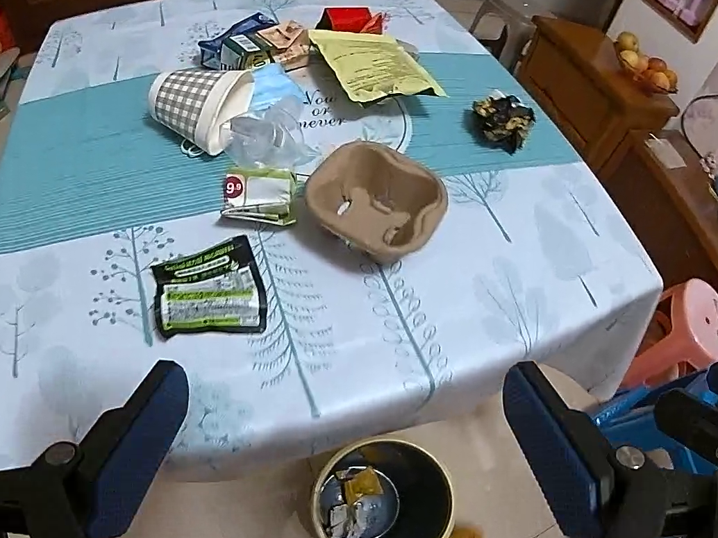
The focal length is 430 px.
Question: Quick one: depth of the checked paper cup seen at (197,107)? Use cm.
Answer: 35.0 centimetres

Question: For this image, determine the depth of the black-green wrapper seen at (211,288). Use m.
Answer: 0.296 metres

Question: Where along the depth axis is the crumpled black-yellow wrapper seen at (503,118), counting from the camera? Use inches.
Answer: 16.0 inches

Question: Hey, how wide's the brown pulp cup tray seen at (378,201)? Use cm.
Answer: 10.7 centimetres

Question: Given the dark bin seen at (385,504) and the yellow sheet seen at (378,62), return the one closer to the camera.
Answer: the yellow sheet

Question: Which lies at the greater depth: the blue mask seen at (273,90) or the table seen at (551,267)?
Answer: the blue mask

